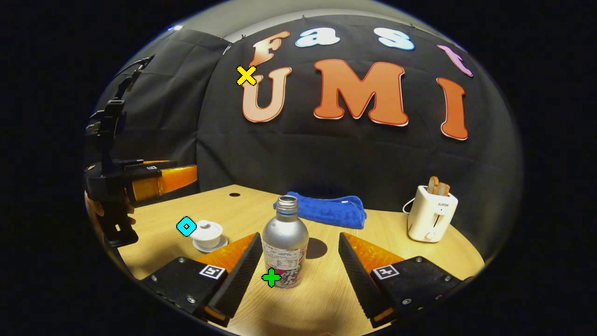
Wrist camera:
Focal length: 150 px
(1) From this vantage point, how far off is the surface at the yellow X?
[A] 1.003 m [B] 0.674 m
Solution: [B] 0.674 m
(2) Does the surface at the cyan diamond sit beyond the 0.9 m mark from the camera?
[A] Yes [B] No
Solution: [B] No
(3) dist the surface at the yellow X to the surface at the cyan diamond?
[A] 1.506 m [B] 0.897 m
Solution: [B] 0.897 m
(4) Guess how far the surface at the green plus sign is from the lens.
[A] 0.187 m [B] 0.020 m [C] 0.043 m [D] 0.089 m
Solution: [A] 0.187 m
